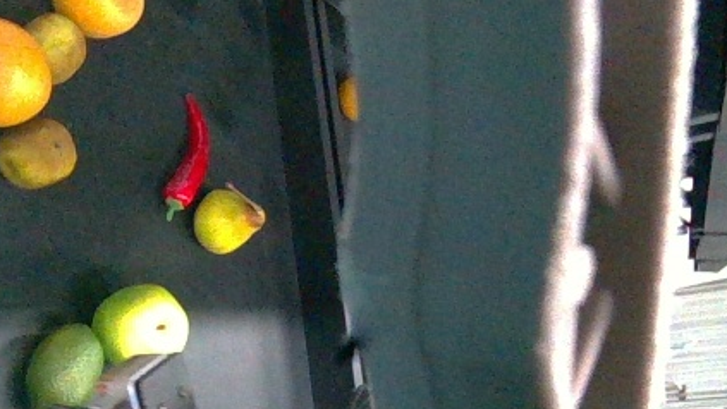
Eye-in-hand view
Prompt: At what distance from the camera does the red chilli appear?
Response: 725 mm, roughly.

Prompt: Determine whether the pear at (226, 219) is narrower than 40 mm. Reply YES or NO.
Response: NO

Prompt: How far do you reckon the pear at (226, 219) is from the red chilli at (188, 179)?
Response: They're about 58 mm apart.

